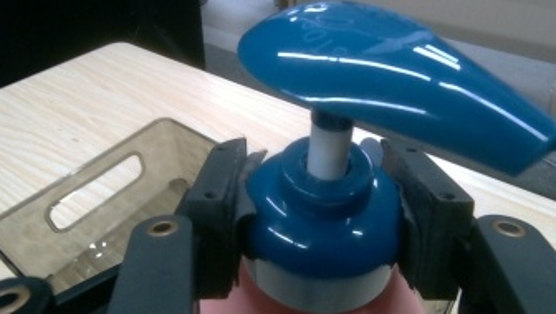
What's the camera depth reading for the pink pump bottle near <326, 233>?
about 7.2 cm
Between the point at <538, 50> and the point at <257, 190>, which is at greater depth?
the point at <538, 50>
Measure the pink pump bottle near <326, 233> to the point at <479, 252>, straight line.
about 2.8 cm
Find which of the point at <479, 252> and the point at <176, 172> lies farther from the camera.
the point at <176, 172>
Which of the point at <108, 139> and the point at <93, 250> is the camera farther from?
the point at <108, 139>
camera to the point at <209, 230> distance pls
about 7.2 cm
